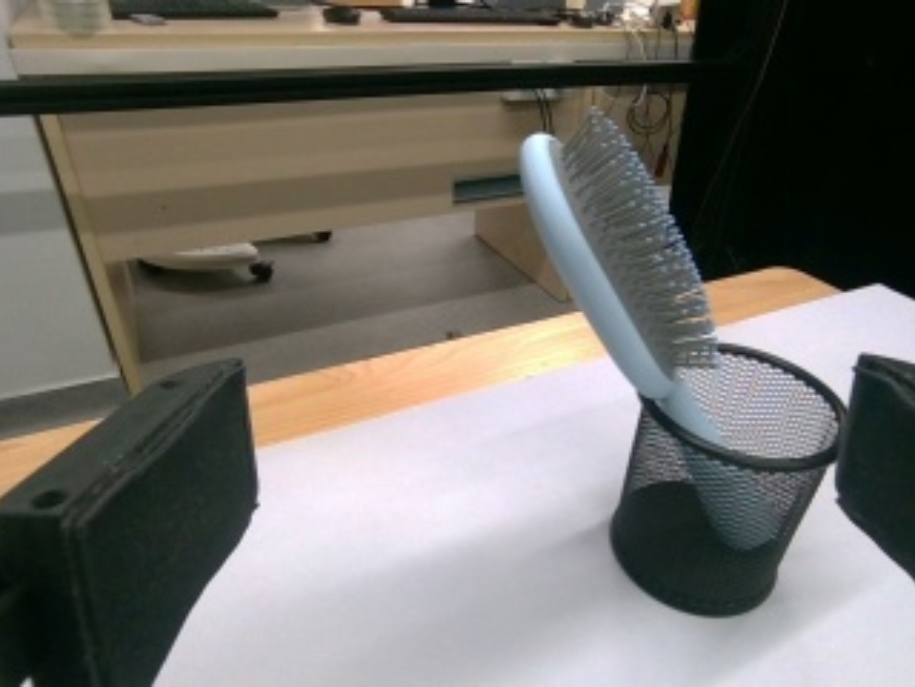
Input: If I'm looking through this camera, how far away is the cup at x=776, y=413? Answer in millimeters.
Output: Roughly 297 millimeters.
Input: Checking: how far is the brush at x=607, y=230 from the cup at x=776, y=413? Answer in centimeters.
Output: Roughly 14.9 centimeters.
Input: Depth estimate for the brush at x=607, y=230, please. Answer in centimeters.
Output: Roughly 21.3 centimeters.
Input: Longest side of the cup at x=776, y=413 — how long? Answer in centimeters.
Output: Roughly 12.7 centimeters.
